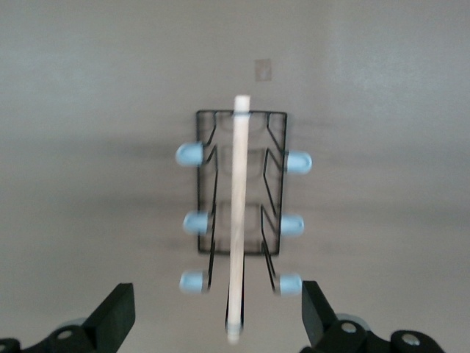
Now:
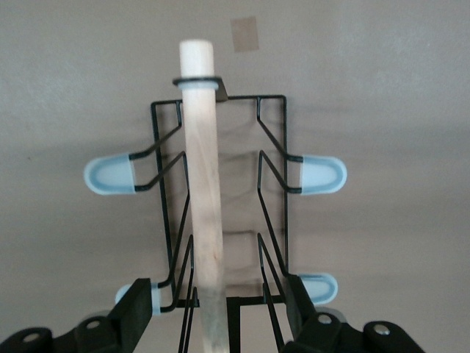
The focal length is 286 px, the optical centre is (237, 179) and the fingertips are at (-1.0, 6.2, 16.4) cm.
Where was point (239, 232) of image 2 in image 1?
[249, 204]
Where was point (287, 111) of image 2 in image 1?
[287, 123]
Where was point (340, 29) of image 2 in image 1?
[326, 71]
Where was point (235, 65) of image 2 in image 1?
[254, 89]
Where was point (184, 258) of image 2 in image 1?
[213, 220]
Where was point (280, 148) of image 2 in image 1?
[279, 147]
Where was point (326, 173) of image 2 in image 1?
[300, 161]
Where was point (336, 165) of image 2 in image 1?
[306, 157]
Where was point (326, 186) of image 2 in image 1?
[300, 169]
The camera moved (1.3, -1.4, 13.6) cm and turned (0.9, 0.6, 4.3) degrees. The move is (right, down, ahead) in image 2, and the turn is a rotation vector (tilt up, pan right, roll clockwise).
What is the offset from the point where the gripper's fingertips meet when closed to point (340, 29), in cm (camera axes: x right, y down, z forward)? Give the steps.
In image 1: (326, 71)
Lens distortion: small
Without the rotation = (326, 71) rotated by (-0.9, -0.6, -4.3) degrees = (314, 70)
Shift in y = 70 - 29 = 41 px
Pixels from centre = 70 - 179 = -109 px
Depth = (focal length * move down - pixels from centre * move ahead) / shift = (286 * (-1.4) - (-109) * 13.6) / 41 = (-400.4 - (-1482.4)) / 41 = 1082 / 41 = 26.4 cm
Right of the camera ≈ 9.6 cm
Down from the camera ≈ -14.1 cm
Offset = (right, down, depth) - fingertips = (9.6, -14.1, 26.4) - (-1.0, 6.2, 16.4) = (10.6, -20.3, 10.0) cm
Is that point where the fingertips would close? no
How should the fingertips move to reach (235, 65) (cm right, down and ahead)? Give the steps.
In image 1: (254, 89)
Lens distortion: small
Without the rotation = (254, 89) rotated by (-0.9, -0.6, -4.3) degrees = (244, 93)
Shift in y = 93 - 65 = 28 px
Pixels from centre = 93 - 179 = -86 px
Depth = (focal length * move down - pixels from centre * move ahead) / shift = (286 * (-1.4) - (-86) * 13.6) / 28 = (-400.4 - (-1169.6)) / 28 = 769.2 / 28 = 27.5 cm
Right of the camera = (x - centre x) * depth / focal length = (235 - 237) * 27.5 / 286 = -0.2 cm
Down from the camera = (y - centre y) * depth / focal length = (65 - 179) * 27.5 / 286 = -11.0 cm
Offset = (right, down, depth) - fingertips = (-0.2, -11.0, 27.5) - (-1.0, 6.2, 16.4) = (0.8, -17.2, 11.1) cm
Is that point where the fingertips would close? no
